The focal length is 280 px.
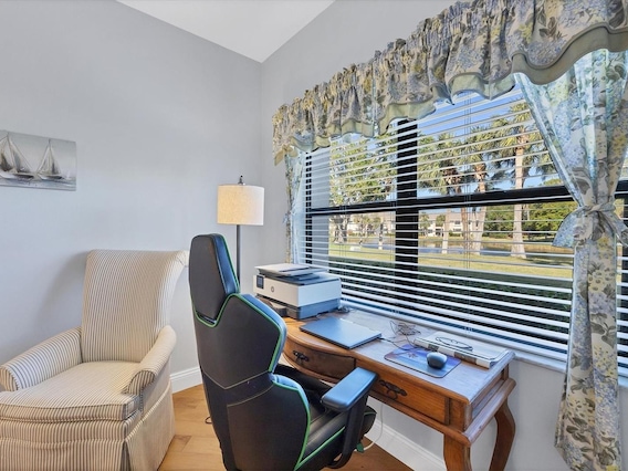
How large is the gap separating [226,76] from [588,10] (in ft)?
7.68

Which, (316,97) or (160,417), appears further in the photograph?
(316,97)

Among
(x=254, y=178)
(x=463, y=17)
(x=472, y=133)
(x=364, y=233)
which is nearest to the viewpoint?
(x=463, y=17)

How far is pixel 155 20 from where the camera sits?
210 cm

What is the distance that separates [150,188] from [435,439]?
2381 millimetres

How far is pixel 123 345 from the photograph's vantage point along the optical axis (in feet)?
5.67

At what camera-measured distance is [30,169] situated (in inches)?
66.2

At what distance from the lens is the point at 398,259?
1.74 metres

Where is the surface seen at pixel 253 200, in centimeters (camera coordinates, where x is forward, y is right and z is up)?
(198, -42, 24)

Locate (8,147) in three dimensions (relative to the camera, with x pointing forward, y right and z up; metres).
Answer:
(1.62, -1.79, 0.52)

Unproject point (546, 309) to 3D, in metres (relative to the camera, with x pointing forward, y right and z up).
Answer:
(1.20, 0.96, -0.30)

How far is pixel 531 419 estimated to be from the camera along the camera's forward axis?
118 centimetres

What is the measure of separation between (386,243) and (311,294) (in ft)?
1.96

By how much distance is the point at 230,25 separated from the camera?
7.09 feet

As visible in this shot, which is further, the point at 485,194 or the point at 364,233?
the point at 364,233

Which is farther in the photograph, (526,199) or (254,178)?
(254,178)

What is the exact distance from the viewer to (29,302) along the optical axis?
171cm

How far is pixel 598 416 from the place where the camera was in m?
0.92

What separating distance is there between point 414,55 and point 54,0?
2234 mm

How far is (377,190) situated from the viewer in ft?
6.12

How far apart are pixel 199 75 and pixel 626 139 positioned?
258 centimetres

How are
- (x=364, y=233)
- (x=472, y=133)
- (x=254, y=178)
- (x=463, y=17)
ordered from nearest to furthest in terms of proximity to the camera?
1. (x=463, y=17)
2. (x=472, y=133)
3. (x=364, y=233)
4. (x=254, y=178)

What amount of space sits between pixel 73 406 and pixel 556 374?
2.00 meters
